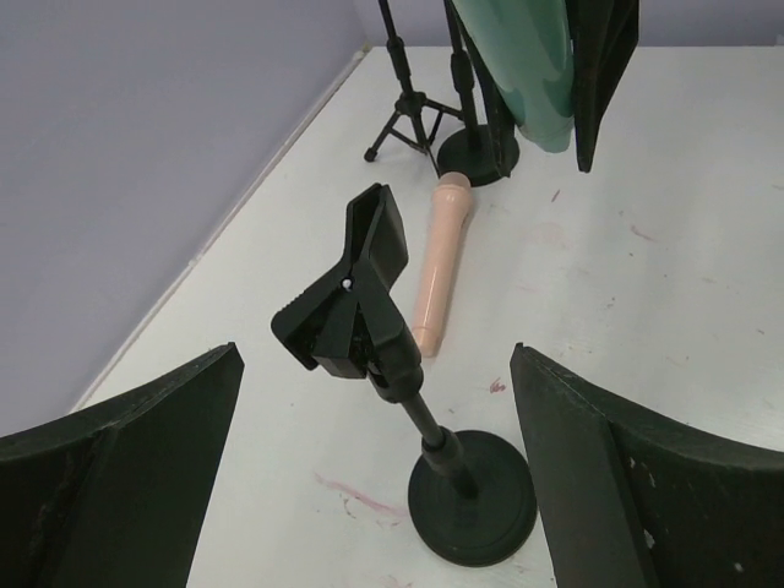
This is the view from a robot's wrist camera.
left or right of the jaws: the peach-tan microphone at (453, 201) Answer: Right
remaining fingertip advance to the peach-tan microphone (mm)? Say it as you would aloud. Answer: Three hundred sixty-five millimetres
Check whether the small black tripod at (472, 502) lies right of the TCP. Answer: Yes
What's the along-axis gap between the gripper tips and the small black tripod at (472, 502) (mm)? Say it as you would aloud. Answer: Forty-three millimetres
